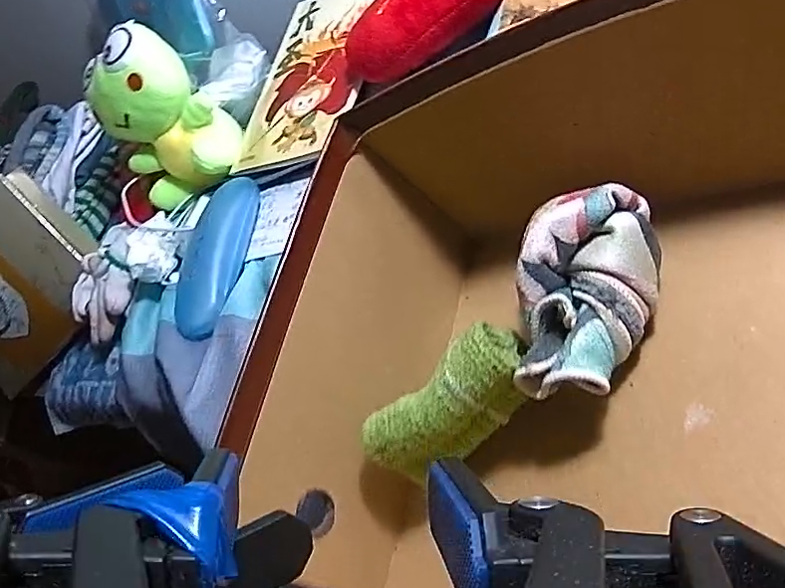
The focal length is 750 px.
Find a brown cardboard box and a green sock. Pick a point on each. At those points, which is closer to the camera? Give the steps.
Brown cardboard box: pixel (304, 257), depth ≈ 31.4 cm
Green sock: pixel (448, 401), depth ≈ 28.3 cm
Depths: 28.3 < 31.4
Closer: green sock
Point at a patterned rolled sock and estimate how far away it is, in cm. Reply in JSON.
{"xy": [588, 277], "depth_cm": 27.7}
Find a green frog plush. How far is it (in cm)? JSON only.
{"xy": [159, 107], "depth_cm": 66.2}
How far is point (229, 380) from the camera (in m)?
0.512
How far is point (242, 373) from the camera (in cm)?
28.8
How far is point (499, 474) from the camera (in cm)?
30.9
